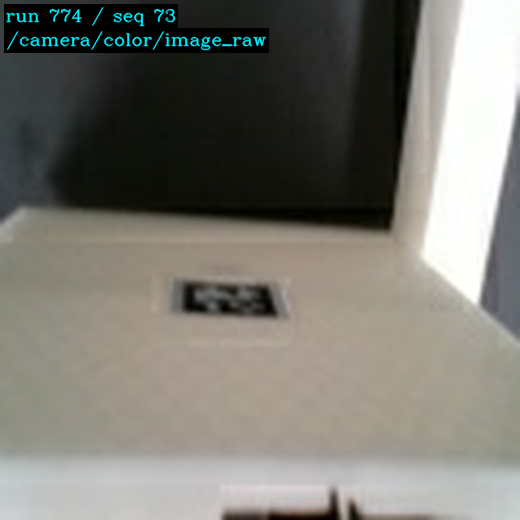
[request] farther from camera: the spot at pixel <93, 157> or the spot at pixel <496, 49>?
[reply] The spot at pixel <93, 157>
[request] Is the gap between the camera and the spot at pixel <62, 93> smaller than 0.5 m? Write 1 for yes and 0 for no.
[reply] 1
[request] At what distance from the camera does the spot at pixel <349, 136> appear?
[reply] 0.221 m
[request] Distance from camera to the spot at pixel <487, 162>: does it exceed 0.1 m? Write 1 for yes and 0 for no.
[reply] 1
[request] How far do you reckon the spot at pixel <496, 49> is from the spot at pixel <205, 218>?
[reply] 0.098 m
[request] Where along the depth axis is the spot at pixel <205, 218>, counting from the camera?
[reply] 0.228 m
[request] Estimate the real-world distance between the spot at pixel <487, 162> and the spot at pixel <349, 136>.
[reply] 0.047 m
